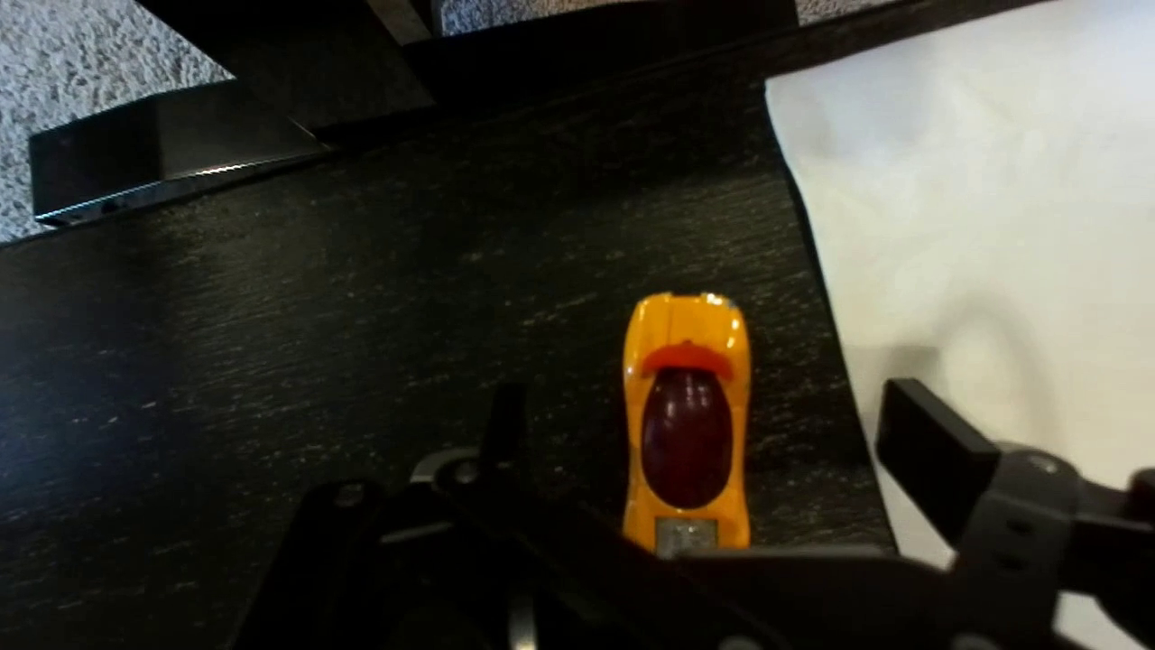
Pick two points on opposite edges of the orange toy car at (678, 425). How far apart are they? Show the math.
Real size ≈ 2.8 cm
Edge pixels: (628, 425), (745, 425)
Size in the image = 745 - 628 = 117 px
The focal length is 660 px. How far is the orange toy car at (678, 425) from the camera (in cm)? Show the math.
Distance = focal length · real size / size in the image = 660 · 2.8 / 117 = 15.8 cm
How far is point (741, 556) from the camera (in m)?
0.098
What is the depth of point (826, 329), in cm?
17.2
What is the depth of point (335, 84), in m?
0.413
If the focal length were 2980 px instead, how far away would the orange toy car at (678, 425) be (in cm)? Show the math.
Distance = focal length · real size / size in the image = 2980 · 2.8 / 117 = 71.3 cm
